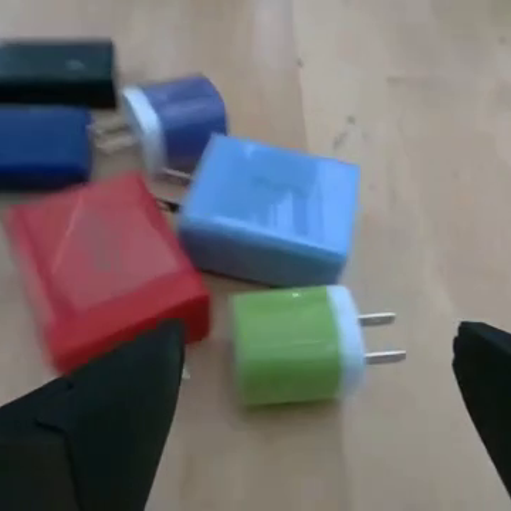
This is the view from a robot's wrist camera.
Viewed upside down, would the red block seen at column 114, row 281 look lower in the photo than the blue block seen at column 271, row 203?
Answer:
no
The gripper is over the blue block seen at column 271, row 203 and must go to the red block seen at column 114, row 281. Which way across the image should it move, right or left?
Answer:
left
If I drag the blue block seen at column 271, row 203 straight toward the red block seen at column 114, row 281, which way does it move in the image, left or right?
Answer:
left
